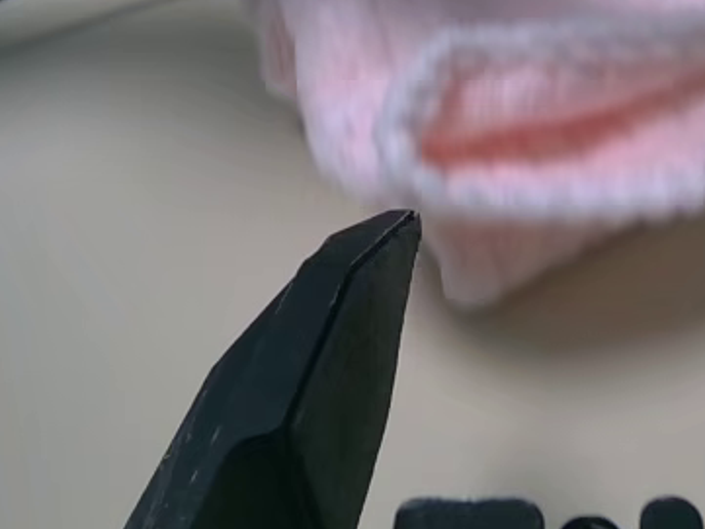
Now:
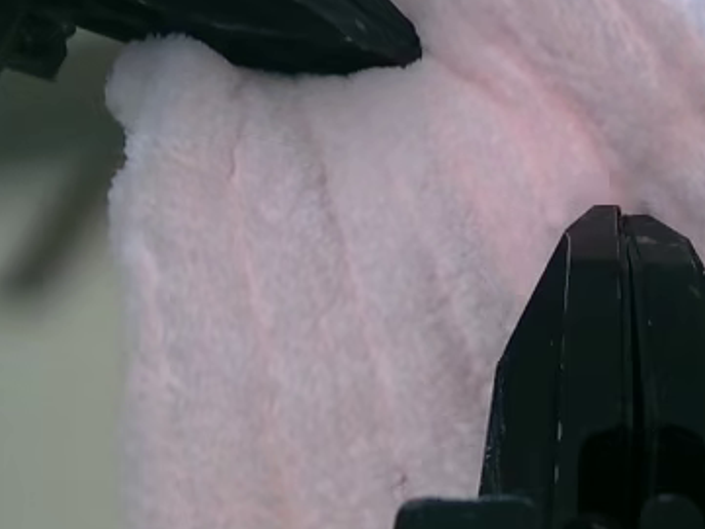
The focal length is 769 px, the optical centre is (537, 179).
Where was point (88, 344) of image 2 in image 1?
[278, 94]
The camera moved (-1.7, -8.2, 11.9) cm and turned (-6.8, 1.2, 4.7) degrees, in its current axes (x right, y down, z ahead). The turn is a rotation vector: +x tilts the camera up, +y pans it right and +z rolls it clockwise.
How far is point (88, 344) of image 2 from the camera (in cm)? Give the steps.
In image 1: (278, 94)
Lens distortion: small
Without the rotation = (278, 94) rotated by (6.8, -1.2, -4.7) degrees = (245, 22)
Disparity in y = 22 - 344 = -322 px
Pixels from centre = 22 - 179 = -157 px
Depth = (focal length * move down - pixels from centre * move ahead) / disparity = (769 * (-8.2) - (-157) * 11.9) / (-322) = (-6305.8 - (-1868.3)) / (-322) = -4437.5 / (-322) = 13.8 cm
